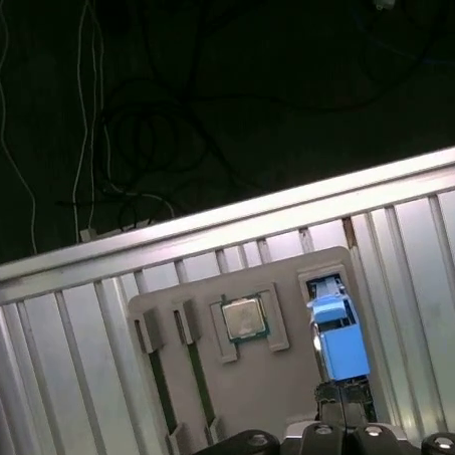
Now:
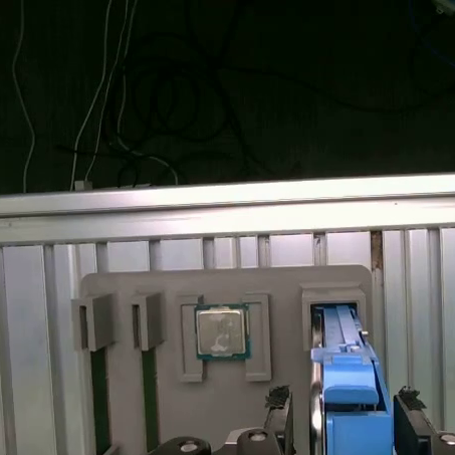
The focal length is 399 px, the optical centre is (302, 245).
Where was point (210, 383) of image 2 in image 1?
[243, 359]
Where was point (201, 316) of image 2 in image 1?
[226, 310]
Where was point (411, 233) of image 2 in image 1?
[373, 214]
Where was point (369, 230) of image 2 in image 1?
[340, 218]
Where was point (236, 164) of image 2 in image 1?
[224, 184]
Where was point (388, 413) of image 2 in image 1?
[356, 324]
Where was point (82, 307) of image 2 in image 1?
[136, 321]
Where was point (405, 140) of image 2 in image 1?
[373, 130]
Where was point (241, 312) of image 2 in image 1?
[256, 300]
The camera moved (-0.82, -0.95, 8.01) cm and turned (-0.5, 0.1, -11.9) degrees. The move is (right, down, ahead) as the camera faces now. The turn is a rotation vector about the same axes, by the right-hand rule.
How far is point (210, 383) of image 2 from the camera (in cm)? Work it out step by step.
Match in image 1: (243, 359)
Lens distortion: small
Without the rotation = (243, 359) rotated by (0.5, -0.1, 11.9) degrees = (221, 341)
Disparity in y = 341 - 383 = -42 px
Pixels from centre = 341 - 245 = 96 px
Depth = (focal length × move down - pixels from centre × move ahead) / disparity = (399 × (-0.95) - 96 × 8.01) / (-42) = (-379.05 - 768.96) / (-42) = -1148.01 / (-42) = 27.3 cm
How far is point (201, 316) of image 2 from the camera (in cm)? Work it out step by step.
Match in image 1: (226, 310)
Lens distortion: small
Without the rotation = (226, 310) rotated by (0.5, -0.1, 11.9) degrees = (214, 289)
Disparity in y = 289 - 316 = -27 px
Pixels from centre = 289 - 245 = 44 px
Depth = (focal length × move down - pixels from centre × move ahead) / disparity = (399 × (-0.95) - 44 × 8.01) / (-27) = (-379.05 - 352.44) / (-27) = -731.49 / (-27) = 27.1 cm
